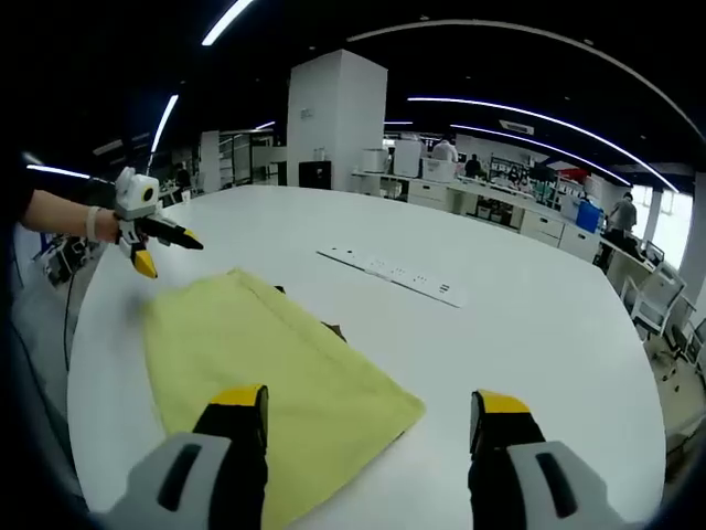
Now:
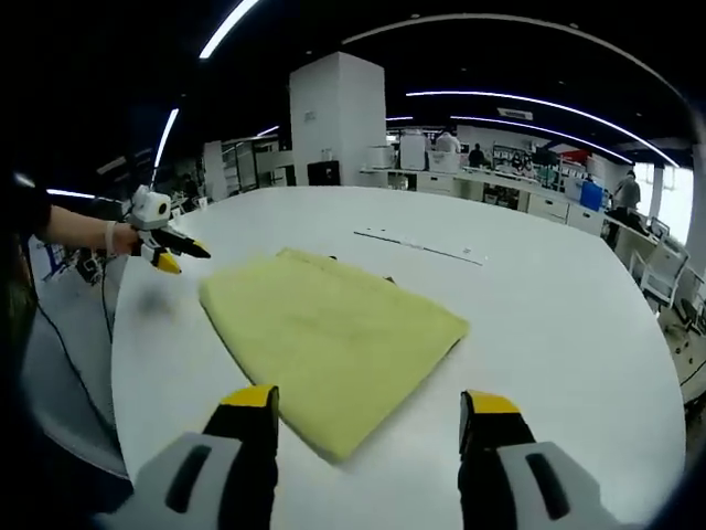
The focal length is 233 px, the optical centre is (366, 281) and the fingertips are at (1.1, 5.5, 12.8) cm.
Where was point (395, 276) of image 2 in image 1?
[344, 323]
